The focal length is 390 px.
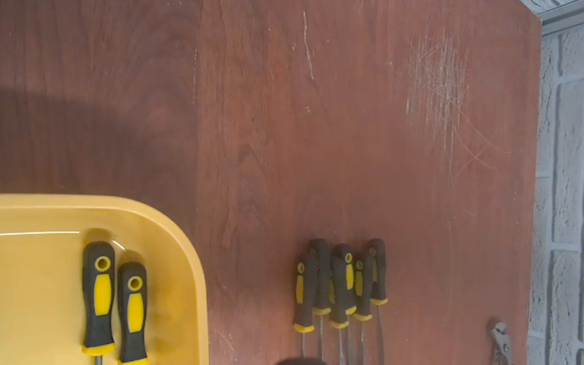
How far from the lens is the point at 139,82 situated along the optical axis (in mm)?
259

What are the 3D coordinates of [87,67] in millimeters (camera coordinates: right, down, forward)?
(-122, -63, 242)

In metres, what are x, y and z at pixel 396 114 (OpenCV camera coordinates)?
(0.111, -0.066, 0.413)

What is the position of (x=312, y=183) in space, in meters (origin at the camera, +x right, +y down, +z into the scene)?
(0.018, 0.002, 0.340)

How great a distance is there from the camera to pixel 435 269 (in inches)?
17.67

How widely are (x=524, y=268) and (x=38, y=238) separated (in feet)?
2.160

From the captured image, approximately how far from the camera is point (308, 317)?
31.7 cm

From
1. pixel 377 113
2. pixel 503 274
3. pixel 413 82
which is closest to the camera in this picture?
pixel 377 113

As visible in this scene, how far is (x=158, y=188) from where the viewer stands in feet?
0.858

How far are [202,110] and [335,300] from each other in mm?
185

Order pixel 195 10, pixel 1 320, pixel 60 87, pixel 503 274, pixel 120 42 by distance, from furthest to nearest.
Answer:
pixel 503 274, pixel 195 10, pixel 120 42, pixel 60 87, pixel 1 320

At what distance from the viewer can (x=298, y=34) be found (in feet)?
1.111

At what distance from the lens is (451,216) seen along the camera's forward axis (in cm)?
47.1

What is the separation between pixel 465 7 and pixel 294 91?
312 millimetres

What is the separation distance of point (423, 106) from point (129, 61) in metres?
0.314

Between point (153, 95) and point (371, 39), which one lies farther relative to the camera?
point (371, 39)

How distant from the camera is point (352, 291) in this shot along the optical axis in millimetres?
349

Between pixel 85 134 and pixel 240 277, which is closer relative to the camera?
pixel 85 134

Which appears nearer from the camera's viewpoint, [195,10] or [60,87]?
[60,87]

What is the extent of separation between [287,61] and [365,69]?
9.5cm

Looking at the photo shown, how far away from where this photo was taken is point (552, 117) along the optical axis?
67.1 cm

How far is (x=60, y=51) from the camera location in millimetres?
234

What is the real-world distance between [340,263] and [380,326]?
0.308 feet
